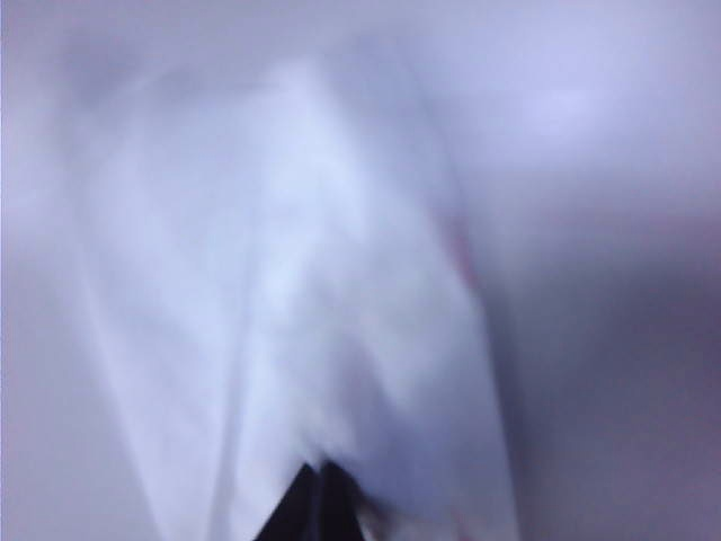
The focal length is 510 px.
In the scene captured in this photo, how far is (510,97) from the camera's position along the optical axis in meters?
0.084

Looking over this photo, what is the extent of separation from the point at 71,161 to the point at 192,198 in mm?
38

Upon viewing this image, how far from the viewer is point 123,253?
0.130 metres

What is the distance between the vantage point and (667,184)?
77mm

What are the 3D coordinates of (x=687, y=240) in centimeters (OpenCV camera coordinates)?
(4.8, -0.4, 7.7)

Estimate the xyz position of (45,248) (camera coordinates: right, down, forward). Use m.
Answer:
(-0.087, -0.006, 0.140)

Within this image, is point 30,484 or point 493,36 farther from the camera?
point 30,484

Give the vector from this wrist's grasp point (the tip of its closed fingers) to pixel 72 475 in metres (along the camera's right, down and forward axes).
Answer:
(-0.076, 0.022, 0.053)

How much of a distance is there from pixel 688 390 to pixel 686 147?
0.038 meters

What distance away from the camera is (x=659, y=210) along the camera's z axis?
3.08 inches

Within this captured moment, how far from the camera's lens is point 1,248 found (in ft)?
0.493

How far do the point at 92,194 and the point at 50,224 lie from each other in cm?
2.0

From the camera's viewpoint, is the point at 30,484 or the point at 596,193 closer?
the point at 596,193

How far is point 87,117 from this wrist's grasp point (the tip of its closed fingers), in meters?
0.100

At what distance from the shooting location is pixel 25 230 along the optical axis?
14.4 centimetres

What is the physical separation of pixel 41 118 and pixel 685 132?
14.5cm

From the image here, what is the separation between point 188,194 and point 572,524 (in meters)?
0.104

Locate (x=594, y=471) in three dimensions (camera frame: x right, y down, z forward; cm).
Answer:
(3.9, 3.5, 8.9)

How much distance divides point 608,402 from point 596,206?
0.033 meters

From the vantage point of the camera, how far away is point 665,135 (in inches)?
3.00

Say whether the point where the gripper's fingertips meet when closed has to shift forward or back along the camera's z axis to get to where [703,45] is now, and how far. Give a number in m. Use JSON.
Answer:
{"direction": "back", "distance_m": 0.023}

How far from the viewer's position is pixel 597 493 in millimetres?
90

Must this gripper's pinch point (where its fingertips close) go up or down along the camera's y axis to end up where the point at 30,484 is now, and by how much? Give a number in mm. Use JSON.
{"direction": "down", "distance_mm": 29}

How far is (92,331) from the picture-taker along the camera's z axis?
5.43 inches

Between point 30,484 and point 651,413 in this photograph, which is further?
point 30,484
